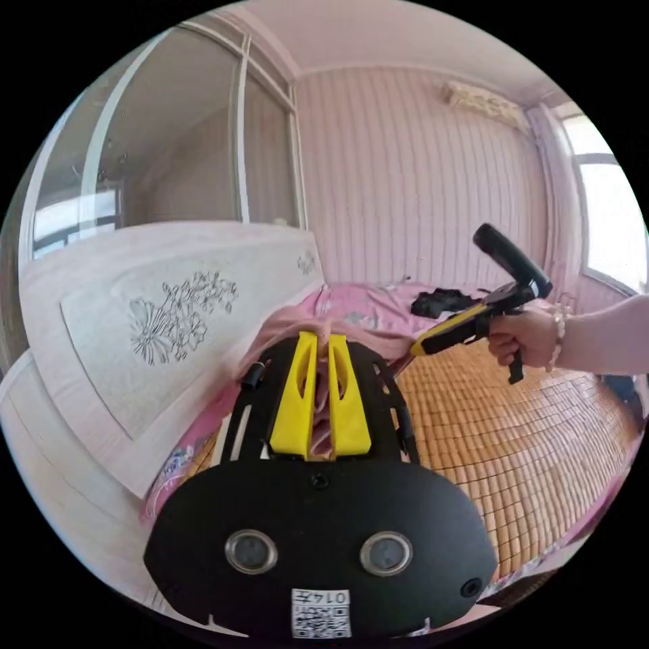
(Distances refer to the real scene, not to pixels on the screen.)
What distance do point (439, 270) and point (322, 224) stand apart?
1.55 m

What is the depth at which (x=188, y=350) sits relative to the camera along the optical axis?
57.4 centimetres

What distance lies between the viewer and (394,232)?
2006 millimetres

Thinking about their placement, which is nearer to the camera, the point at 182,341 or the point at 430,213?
the point at 182,341

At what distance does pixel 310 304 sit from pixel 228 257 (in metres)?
0.94

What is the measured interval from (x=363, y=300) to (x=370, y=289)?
40.1 cm

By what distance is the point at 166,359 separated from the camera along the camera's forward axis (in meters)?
0.48

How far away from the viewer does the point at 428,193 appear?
1.69m

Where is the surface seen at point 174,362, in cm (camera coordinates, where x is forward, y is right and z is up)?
(51.4, -50.7, -10.5)

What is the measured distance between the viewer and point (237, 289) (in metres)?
0.86

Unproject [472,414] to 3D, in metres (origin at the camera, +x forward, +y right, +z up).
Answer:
(0.509, 0.512, -0.290)

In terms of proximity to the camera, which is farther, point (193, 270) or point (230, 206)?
point (230, 206)

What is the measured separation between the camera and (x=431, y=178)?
158.5 cm

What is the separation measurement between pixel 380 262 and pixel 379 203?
727 millimetres

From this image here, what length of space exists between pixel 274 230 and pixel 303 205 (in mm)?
1074

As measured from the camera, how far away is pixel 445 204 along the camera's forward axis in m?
1.69

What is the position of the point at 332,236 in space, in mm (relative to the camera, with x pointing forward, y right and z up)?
(2169, 84, 1165)

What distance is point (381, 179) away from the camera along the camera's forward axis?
173.8 cm

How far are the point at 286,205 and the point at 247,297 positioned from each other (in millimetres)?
1741

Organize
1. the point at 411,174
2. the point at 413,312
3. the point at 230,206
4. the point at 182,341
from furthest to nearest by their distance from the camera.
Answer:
the point at 411,174 → the point at 413,312 → the point at 230,206 → the point at 182,341

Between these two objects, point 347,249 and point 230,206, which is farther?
point 347,249

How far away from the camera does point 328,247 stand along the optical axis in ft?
7.37

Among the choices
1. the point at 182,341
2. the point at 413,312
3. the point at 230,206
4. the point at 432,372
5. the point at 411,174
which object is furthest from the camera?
the point at 411,174
